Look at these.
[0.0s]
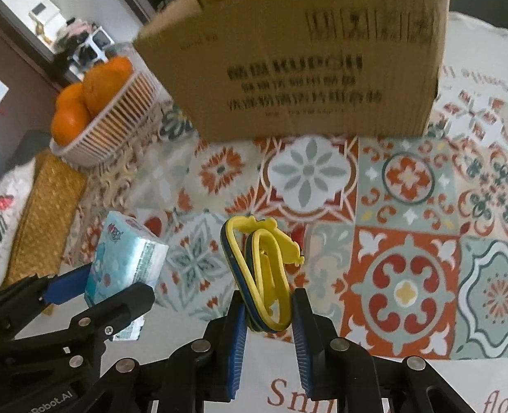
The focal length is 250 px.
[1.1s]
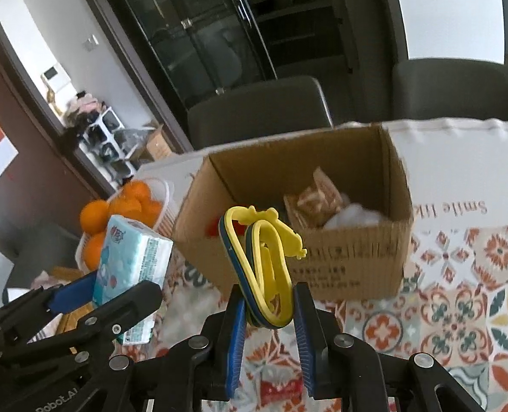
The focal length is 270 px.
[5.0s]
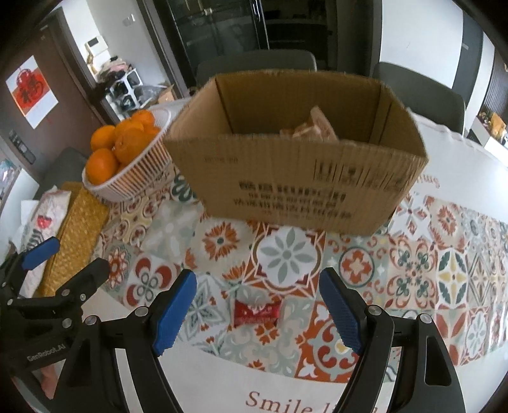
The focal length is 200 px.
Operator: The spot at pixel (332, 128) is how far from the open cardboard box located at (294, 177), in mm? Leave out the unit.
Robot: 153
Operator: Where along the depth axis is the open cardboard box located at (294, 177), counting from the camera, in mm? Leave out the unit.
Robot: 164
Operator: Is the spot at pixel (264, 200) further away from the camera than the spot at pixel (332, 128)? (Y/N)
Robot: N
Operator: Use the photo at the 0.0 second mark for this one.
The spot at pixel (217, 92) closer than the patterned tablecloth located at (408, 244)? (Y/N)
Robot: N
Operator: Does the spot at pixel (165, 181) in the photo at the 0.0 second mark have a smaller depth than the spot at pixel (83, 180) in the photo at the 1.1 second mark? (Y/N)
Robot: Y
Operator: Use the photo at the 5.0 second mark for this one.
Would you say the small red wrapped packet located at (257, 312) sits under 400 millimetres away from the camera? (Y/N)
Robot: Y
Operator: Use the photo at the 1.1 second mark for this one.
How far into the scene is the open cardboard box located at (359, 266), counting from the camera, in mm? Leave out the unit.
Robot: 225
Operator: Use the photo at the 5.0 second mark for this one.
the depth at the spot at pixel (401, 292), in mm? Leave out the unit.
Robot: 188
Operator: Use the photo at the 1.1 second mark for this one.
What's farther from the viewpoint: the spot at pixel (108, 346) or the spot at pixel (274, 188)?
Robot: spot at pixel (274, 188)
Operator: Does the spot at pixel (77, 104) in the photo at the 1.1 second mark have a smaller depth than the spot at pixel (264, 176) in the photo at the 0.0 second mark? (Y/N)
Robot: N
